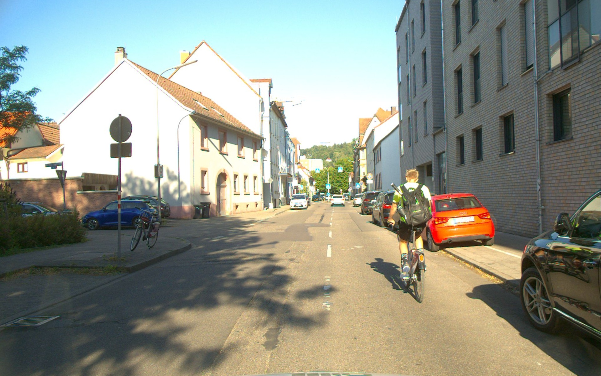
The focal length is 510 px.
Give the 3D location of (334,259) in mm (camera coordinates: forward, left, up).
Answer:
(11802, -686, -1660)

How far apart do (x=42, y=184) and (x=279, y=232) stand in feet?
54.4

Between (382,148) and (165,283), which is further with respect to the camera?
(382,148)

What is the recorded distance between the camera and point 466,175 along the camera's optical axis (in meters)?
21.5

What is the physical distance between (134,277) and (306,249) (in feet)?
16.7

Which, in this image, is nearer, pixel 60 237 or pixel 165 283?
pixel 165 283

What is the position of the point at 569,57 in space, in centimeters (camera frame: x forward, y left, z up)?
(1206, -631, 289)

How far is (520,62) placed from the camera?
15.1 metres

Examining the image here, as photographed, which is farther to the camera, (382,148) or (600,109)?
(382,148)

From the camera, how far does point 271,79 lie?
5742 cm

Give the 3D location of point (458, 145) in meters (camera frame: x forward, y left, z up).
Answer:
(23.07, -7.00, 1.72)

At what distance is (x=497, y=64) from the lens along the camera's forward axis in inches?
678

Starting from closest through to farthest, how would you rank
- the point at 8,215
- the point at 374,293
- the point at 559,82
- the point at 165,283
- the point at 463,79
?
the point at 374,293
the point at 165,283
the point at 559,82
the point at 8,215
the point at 463,79

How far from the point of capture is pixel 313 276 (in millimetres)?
9459

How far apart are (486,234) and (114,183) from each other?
26736 millimetres

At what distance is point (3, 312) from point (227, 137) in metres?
33.2

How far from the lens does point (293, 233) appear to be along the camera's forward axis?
790 inches

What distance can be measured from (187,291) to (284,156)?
64.8m

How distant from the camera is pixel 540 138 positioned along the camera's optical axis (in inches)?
539

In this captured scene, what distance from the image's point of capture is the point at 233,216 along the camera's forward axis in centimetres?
3635

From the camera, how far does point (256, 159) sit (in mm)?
47080

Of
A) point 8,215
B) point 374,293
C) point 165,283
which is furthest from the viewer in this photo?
point 8,215

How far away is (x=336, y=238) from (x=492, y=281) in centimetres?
878
